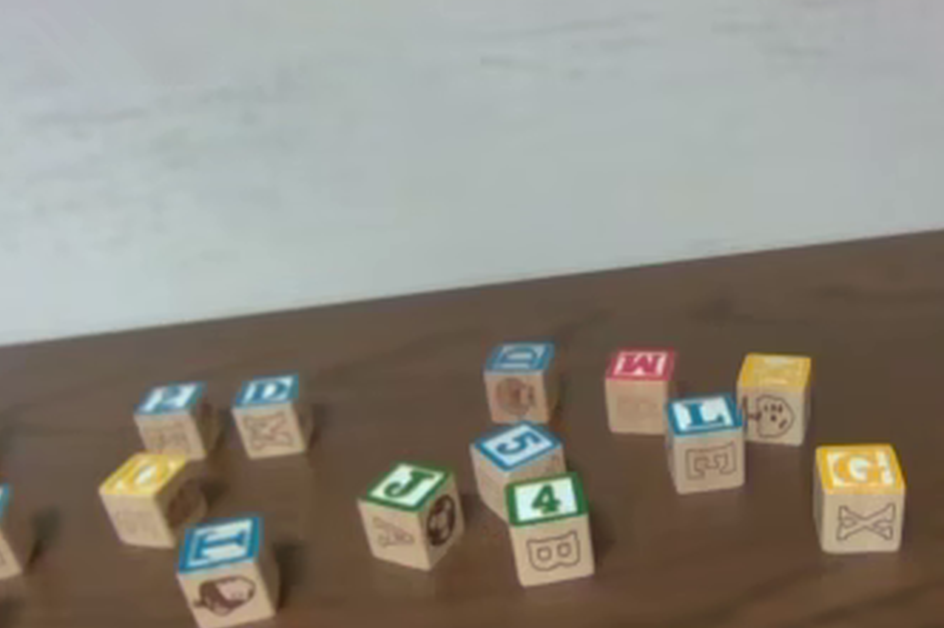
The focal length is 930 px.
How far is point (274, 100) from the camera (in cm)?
55.8
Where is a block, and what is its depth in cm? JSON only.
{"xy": [860, 487], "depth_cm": 34.4}
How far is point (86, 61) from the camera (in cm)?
54.1
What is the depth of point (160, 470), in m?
0.41
